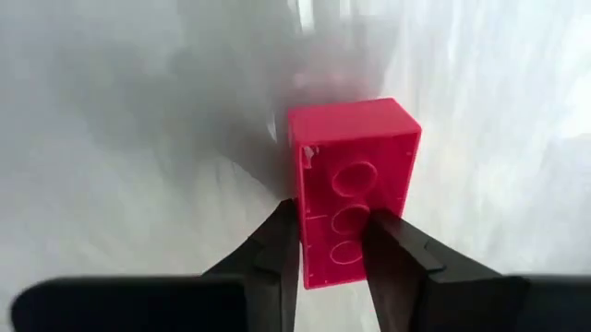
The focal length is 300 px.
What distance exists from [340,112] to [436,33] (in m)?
0.038

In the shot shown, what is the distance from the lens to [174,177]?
99 millimetres

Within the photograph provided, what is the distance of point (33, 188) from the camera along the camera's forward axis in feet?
0.303

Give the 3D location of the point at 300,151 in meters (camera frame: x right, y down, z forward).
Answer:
(0.001, -0.004, 0.073)

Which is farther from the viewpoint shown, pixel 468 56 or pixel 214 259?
pixel 214 259

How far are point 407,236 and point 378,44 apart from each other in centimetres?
5.5

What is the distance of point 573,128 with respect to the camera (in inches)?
4.65

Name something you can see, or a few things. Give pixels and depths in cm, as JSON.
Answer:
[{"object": "long red brick", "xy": [355, 184], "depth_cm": 8.3}]

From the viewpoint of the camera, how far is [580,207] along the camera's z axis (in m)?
0.145

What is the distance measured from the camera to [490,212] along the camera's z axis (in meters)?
0.136

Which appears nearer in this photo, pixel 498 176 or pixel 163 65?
pixel 163 65

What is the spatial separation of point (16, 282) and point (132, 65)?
0.098m

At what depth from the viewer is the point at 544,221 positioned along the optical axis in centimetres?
14.7

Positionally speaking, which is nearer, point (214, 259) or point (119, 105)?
point (119, 105)

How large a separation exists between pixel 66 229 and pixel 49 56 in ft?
0.194

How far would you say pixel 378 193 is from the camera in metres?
0.086

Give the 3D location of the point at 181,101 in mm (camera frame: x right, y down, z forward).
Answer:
(-33, -19, 87)

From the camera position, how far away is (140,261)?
11.5 cm
